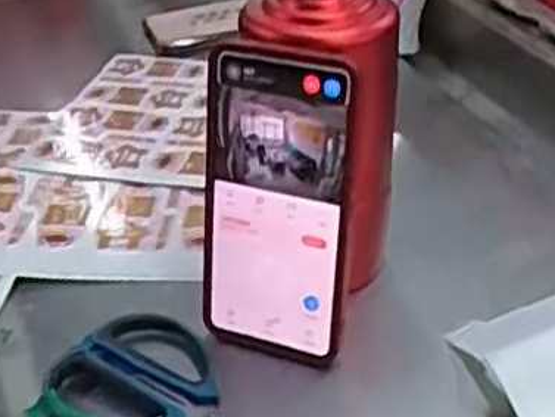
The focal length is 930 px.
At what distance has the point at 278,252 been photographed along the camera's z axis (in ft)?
1.64

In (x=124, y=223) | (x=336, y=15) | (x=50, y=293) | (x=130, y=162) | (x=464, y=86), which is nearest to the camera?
(x=336, y=15)

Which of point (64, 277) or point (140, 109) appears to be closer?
point (64, 277)

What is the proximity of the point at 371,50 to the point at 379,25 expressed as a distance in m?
0.03

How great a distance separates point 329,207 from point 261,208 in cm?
4.1

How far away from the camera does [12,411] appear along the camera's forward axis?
49.0 centimetres

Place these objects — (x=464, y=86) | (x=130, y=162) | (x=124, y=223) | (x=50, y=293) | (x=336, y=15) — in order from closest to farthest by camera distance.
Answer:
(x=336, y=15) → (x=50, y=293) → (x=124, y=223) → (x=130, y=162) → (x=464, y=86)

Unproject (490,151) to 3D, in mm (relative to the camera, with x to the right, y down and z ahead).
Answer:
(163, -44, 711)

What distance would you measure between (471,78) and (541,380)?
42.8 cm

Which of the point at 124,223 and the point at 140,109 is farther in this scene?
the point at 140,109

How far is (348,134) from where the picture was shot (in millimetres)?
468

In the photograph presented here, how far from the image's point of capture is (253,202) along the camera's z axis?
495mm

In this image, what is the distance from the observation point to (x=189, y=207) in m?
0.64

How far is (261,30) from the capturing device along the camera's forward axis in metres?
0.49

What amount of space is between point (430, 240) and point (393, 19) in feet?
0.53

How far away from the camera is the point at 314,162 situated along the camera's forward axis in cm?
47.3

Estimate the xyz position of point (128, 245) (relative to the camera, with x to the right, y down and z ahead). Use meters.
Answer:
(-0.098, 0.024, 0.619)

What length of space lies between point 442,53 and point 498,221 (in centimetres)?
31.9

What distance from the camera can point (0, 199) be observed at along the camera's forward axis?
0.64m

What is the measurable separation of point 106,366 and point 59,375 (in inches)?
1.14

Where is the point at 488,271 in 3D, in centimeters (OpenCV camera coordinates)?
(12.8, 3.8, 56.8)

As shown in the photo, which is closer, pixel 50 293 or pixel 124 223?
pixel 50 293

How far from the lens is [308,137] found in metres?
0.47
